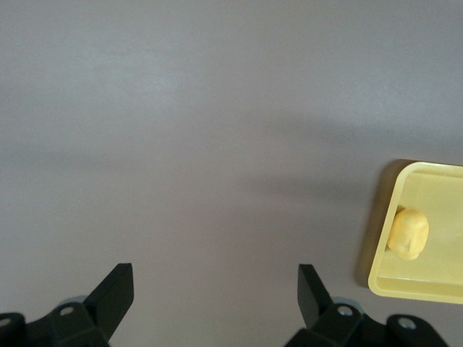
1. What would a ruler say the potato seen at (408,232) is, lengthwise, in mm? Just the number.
87
